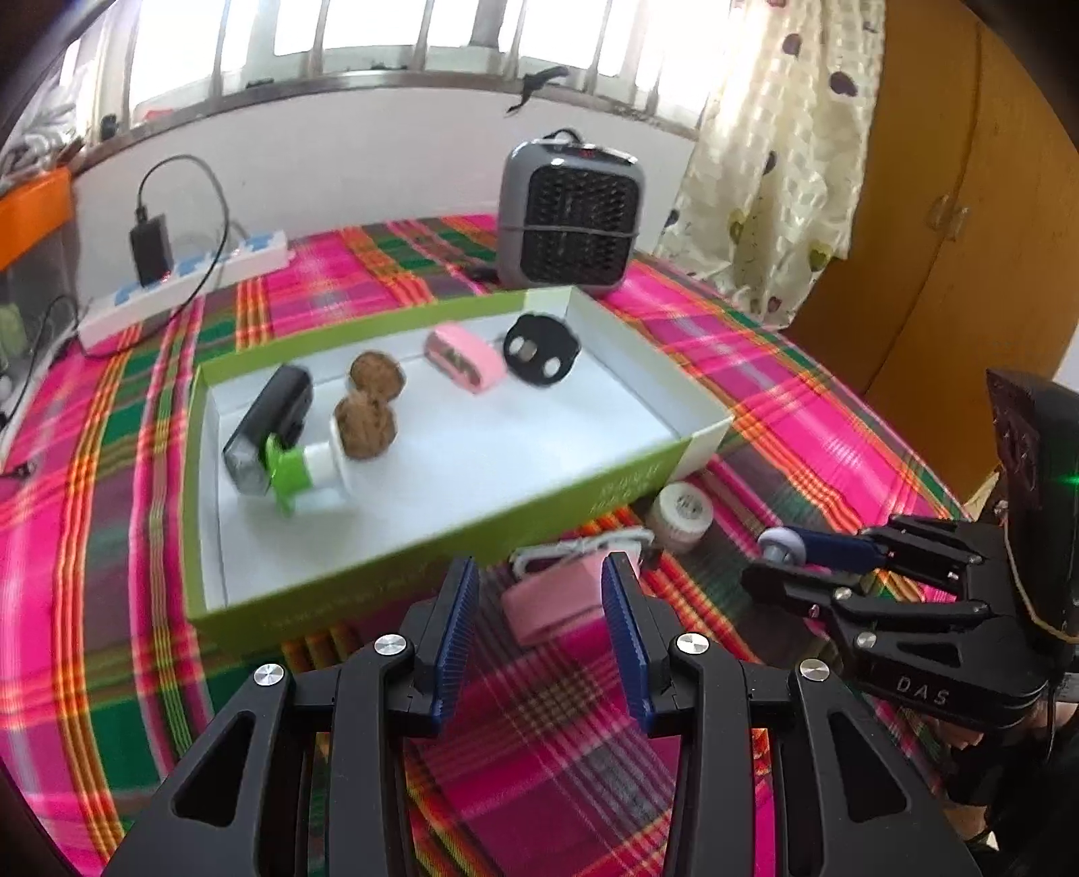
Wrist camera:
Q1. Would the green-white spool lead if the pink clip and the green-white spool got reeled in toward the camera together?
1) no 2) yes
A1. 2)

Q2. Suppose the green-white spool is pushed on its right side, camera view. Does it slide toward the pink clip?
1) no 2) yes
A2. 1)

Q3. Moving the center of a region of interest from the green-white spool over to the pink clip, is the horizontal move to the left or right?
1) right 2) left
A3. 1)

